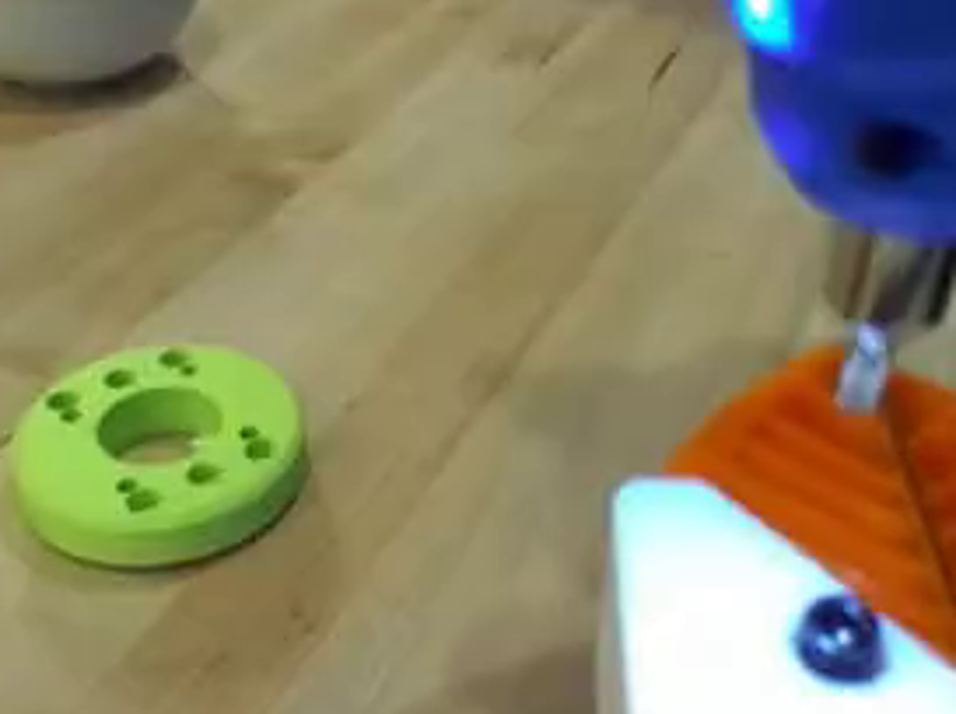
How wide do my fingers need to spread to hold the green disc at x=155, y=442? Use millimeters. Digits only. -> 87
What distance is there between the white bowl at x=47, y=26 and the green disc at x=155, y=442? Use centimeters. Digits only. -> 25.5
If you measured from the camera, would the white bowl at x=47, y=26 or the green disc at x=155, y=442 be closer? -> green disc
